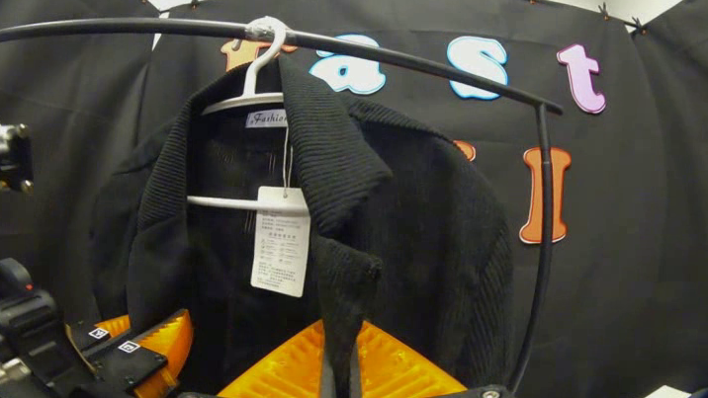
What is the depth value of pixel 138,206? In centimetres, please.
approximately 26.6 cm
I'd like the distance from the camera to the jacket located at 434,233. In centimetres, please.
approximately 20.1 cm
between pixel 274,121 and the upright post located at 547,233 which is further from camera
the upright post located at 547,233
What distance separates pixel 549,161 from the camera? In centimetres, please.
approximately 42.4 cm
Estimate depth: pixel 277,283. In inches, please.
approximately 10.6 in
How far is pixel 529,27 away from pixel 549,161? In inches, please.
approximately 32.9 in
